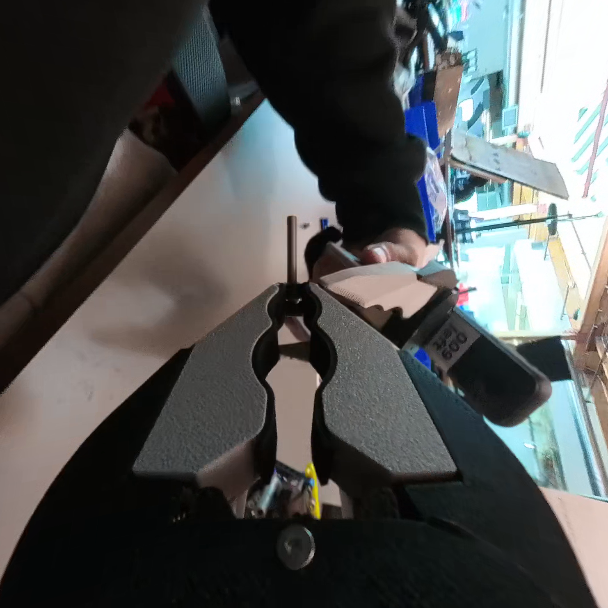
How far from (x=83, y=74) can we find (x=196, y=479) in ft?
0.46

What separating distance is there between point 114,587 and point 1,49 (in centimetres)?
12.7

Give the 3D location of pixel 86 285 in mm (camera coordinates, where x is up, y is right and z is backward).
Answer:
(9, -118, -174)

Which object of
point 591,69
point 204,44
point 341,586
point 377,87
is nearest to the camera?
point 341,586

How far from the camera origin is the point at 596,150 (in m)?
5.07

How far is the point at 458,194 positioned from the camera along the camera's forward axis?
400.8cm

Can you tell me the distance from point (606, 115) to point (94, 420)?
6.86m

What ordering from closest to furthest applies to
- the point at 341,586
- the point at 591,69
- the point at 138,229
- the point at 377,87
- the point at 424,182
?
the point at 341,586
the point at 138,229
the point at 377,87
the point at 424,182
the point at 591,69

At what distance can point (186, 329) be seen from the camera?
0.23m

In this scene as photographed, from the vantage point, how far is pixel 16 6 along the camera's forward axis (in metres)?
0.09

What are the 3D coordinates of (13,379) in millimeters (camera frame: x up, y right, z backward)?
(-33, -127, -138)

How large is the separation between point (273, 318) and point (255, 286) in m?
0.21

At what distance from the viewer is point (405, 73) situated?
2.588 feet

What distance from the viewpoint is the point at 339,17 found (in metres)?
0.23

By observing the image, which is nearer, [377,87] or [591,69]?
[377,87]

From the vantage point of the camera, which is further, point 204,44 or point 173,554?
point 204,44

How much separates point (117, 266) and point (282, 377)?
20.8 cm

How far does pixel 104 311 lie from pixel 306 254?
0.16m

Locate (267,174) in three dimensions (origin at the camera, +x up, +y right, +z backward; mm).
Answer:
(132, -39, -344)

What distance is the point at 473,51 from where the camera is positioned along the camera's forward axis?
4.53 meters

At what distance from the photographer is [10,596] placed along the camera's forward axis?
4.5cm

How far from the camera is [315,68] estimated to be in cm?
24.6
